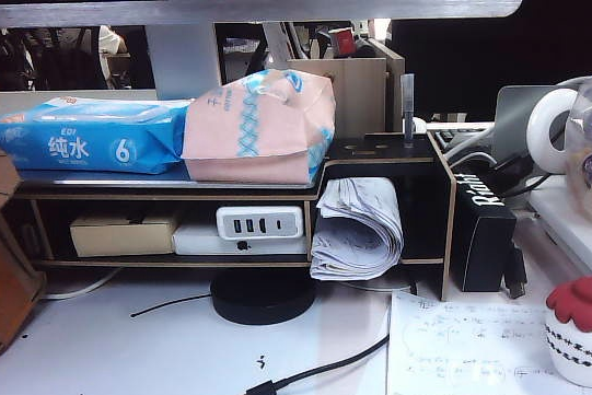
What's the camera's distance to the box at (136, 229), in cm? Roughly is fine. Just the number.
47
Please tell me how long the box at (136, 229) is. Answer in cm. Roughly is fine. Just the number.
9
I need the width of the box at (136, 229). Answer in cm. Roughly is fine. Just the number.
5
